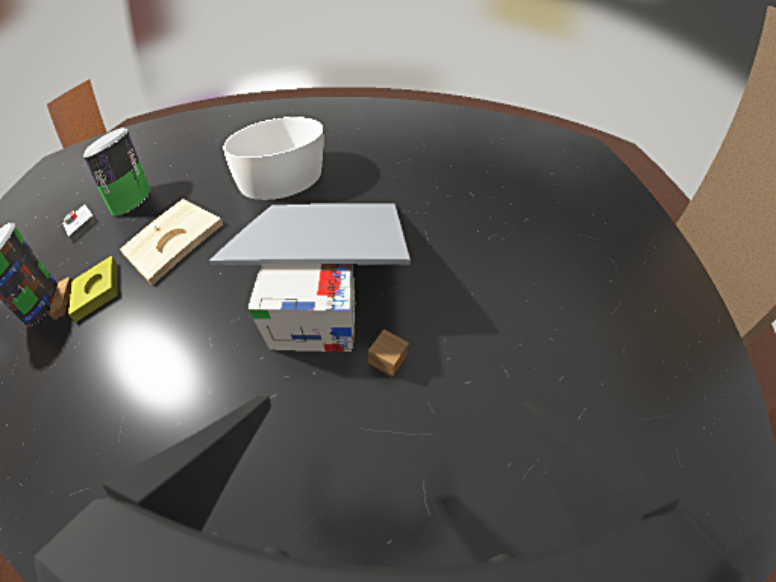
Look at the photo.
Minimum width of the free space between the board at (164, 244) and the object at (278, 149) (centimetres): 5.0 centimetres
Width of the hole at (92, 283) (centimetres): 2.9 centimetres
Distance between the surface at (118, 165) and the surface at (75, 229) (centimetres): 13.2 centimetres
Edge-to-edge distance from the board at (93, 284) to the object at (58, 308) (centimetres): 1.2 centimetres
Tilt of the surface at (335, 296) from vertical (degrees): 90°
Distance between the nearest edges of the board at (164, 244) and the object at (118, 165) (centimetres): 8.2 centimetres
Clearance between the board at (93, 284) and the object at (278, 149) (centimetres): 17.6 centimetres
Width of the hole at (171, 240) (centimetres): 4.0 centimetres
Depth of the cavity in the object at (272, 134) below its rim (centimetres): 5.4 centimetres
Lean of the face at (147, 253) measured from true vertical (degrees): 90°
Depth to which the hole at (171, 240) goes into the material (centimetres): 0.8 centimetres
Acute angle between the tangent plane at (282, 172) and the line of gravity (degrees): 5°
